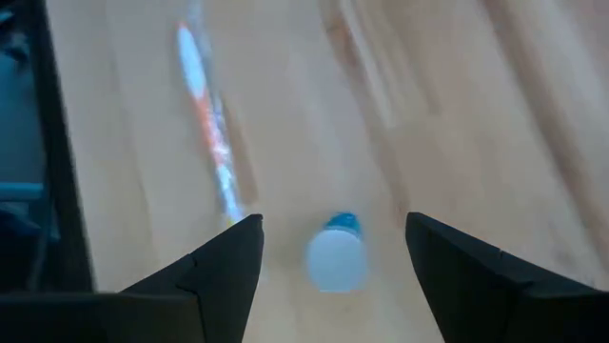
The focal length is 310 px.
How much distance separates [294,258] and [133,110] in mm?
163

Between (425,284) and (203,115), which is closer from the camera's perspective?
(425,284)

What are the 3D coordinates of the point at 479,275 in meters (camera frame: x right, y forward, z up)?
(0.037, 0.068, -0.023)

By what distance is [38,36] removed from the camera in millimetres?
252

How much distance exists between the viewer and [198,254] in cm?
7.4

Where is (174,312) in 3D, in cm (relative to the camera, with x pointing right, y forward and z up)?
(-2.2, 4.9, -2.3)

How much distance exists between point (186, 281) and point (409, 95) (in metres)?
0.184

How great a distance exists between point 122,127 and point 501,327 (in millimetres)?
255

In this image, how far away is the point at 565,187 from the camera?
0.603 ft

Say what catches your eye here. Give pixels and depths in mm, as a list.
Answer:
- wrapped toothbrush [206, 124]: 213 mm

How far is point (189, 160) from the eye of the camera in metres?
0.219

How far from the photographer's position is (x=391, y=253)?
193 mm

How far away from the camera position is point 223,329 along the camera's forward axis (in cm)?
7.0

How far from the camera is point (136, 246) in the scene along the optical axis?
0.709 ft

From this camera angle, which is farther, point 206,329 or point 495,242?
point 495,242

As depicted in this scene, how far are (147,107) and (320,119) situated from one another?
130 millimetres

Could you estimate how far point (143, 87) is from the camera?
232 millimetres

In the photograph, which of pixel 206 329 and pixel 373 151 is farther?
pixel 373 151
